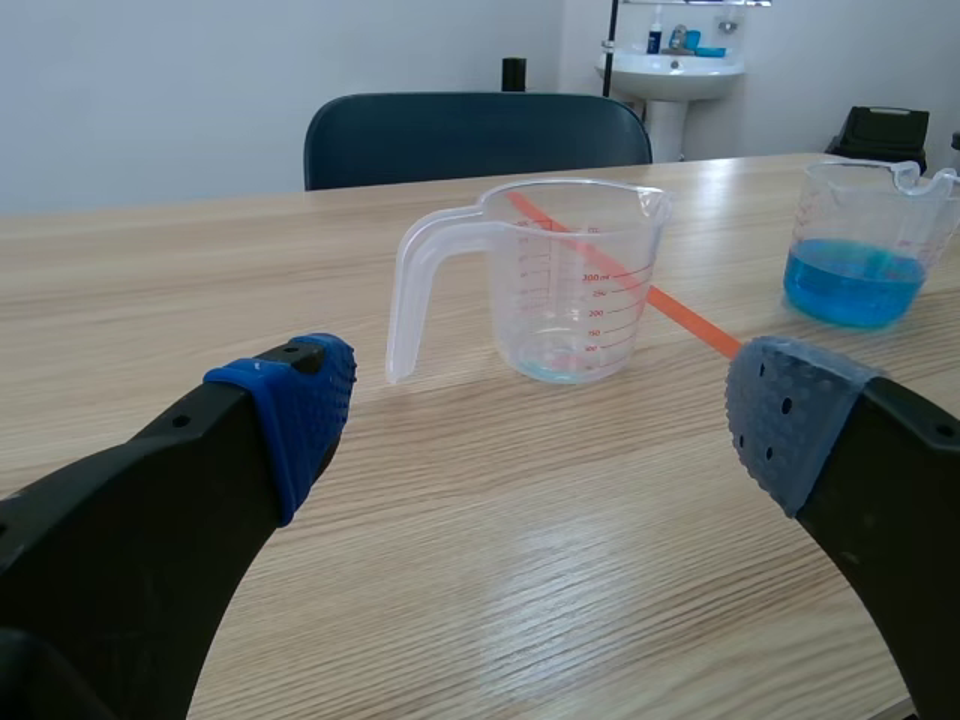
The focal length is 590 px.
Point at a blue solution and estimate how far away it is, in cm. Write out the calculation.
Position in the image: (845, 284)
Opposite edges: (844, 324), (862, 244)
Size in pixels = √((862 - 844)² + (324 - 244)²) = 82 px
Real size ≈ 5.2 cm
Depth = focal length × real size / size in pixels = 590 × 5.2 / 82 = 37.4 cm
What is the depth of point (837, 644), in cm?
18.9
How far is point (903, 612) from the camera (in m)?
0.081
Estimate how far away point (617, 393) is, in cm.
30.6
